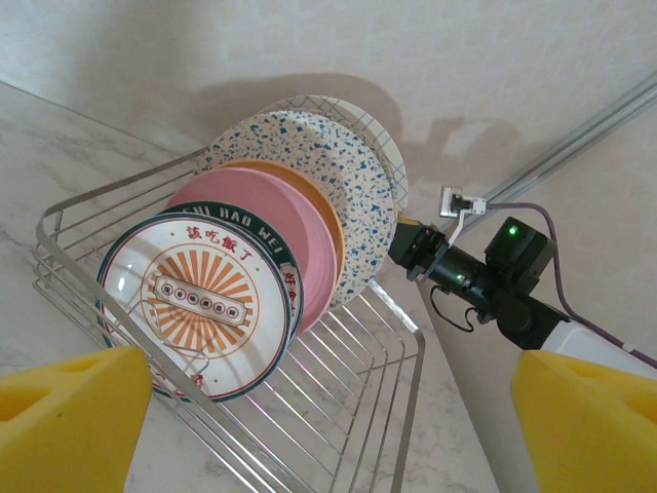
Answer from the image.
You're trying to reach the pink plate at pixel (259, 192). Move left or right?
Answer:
Easy: left.
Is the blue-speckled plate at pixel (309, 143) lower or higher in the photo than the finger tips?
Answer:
In the photo, the blue-speckled plate at pixel (309, 143) appears higher than the finger tips.
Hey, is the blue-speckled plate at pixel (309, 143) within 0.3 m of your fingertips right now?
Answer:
No.
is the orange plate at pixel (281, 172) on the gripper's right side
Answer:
No.
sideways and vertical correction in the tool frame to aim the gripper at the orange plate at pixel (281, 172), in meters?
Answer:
Aligning the claw with the orange plate at pixel (281, 172) in the gripper's own frame takes 0.053 m left and 0.066 m down.
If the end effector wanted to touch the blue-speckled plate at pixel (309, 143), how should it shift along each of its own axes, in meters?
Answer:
It's 0.030 m left, 0.060 m down and 0.413 m forward in the gripper's frame.
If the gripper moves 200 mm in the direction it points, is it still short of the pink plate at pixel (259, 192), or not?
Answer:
Yes.
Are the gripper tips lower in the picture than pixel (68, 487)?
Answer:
No.
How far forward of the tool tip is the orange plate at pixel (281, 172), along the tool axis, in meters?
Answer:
Approx. 0.326 m.
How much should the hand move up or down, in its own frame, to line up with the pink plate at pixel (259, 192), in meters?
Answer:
The up/down offset of the pink plate at pixel (259, 192) from the tool axis, in the end effector's frame, is 0.076 m down.
